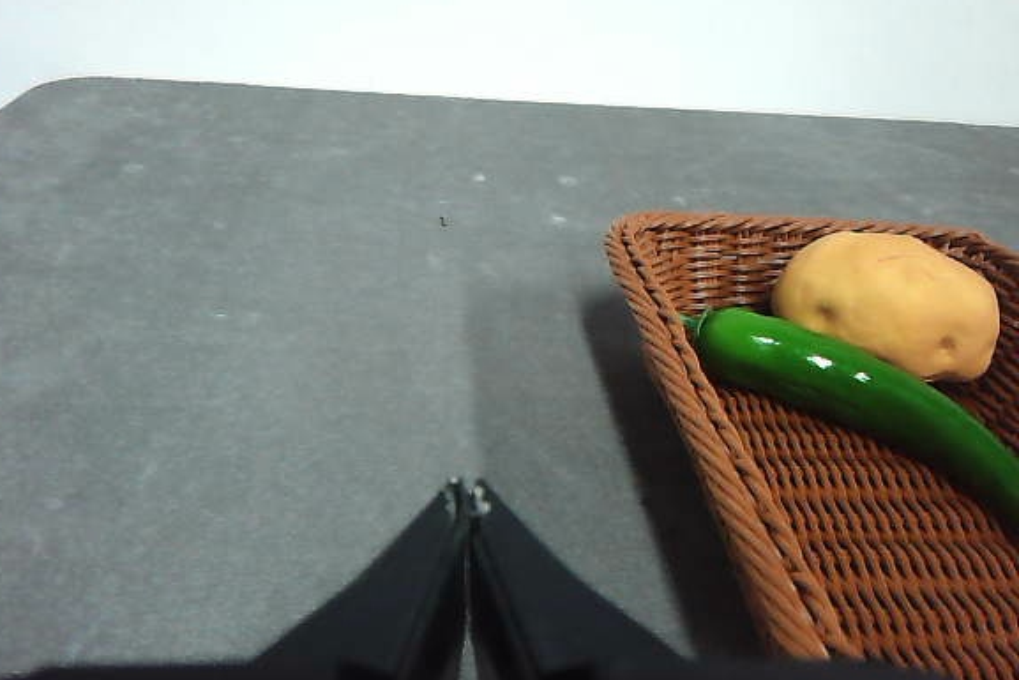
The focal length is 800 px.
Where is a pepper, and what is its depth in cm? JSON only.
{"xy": [765, 354], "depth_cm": 33.1}
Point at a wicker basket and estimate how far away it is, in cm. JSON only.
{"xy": [864, 557], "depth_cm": 27.2}
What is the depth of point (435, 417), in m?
0.338
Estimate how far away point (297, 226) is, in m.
0.482
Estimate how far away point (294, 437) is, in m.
0.321
